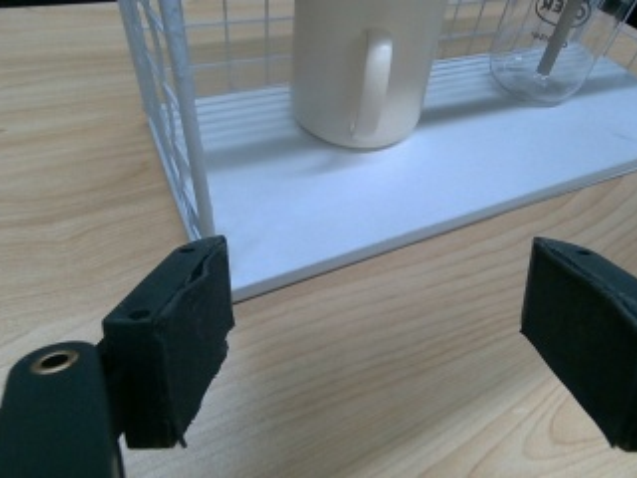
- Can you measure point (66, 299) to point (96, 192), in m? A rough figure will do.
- 0.07 m
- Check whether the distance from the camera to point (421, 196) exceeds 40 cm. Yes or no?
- no
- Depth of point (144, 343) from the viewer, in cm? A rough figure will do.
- 7 cm
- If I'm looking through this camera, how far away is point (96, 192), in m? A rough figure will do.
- 0.24 m
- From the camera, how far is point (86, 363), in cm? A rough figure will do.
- 6 cm
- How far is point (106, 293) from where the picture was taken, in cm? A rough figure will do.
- 20 cm
